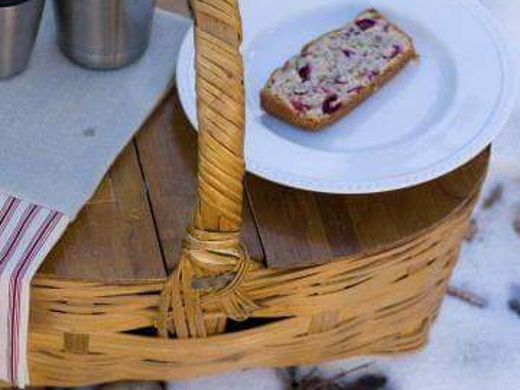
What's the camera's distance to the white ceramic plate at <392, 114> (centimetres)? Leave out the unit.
159

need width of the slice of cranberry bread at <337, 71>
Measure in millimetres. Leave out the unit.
62

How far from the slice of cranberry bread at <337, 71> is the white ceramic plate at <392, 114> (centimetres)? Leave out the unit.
6

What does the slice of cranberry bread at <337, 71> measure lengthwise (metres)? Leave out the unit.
0.13

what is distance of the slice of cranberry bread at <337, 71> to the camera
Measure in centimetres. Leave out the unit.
160

